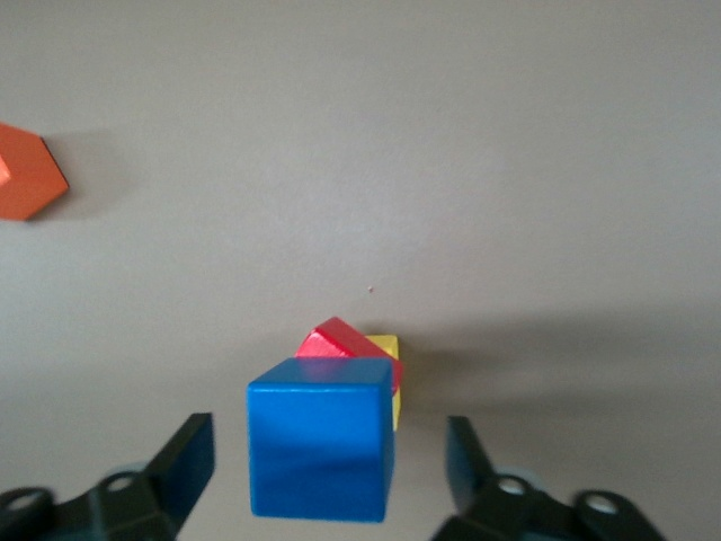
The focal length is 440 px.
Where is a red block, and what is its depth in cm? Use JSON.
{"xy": [30, 177], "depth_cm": 28.7}
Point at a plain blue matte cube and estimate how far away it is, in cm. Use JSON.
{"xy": [319, 411], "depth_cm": 13.0}
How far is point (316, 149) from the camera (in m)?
0.301
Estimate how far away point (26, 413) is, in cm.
33.7
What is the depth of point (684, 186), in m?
0.268
